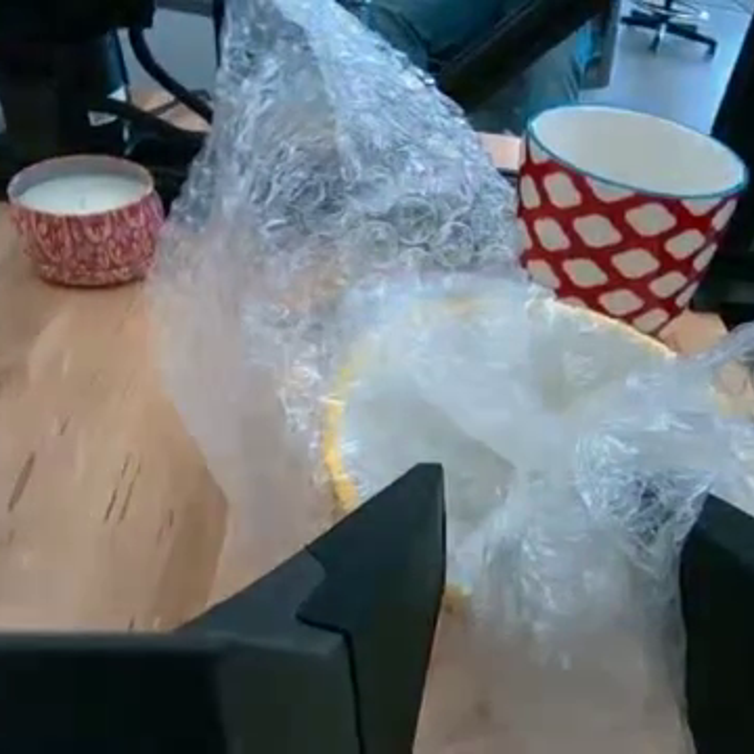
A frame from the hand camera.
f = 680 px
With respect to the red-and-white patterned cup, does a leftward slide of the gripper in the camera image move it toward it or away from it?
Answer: Away from it
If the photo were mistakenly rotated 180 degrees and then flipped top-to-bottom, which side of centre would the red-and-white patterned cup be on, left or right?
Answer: Left
